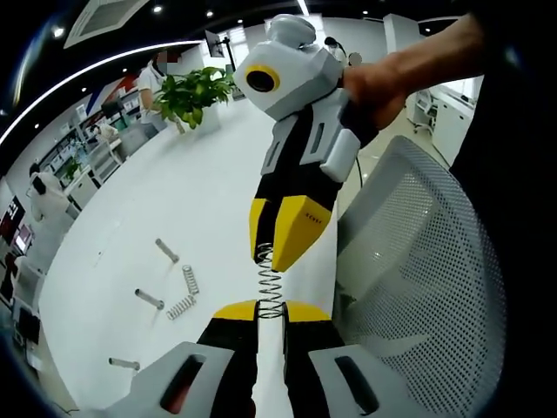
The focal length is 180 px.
(1) What distance is the point at (254, 311) from the camera at in inches? Digits only.
Solution: 3.6
(2) How far is the point at (128, 137) located from the point at (388, 207) in inches? Digits only.
Solution: 116.8
(3) Along the viewing direction, how far away is the point at (402, 131) in inches? Digits only.
Solution: 82.5
(4) Answer this for the image: the point at (128, 137) closer to the camera than the point at (143, 310)? (Y/N)
Solution: N
